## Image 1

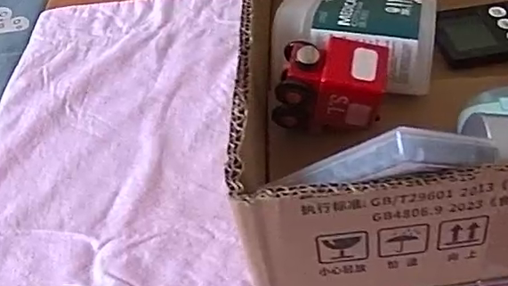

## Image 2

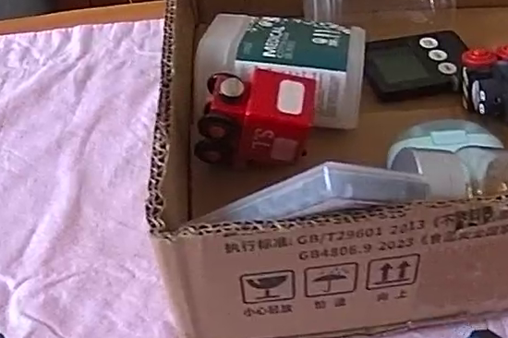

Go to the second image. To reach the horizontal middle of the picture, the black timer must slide left.
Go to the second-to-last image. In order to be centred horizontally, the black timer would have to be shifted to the left.
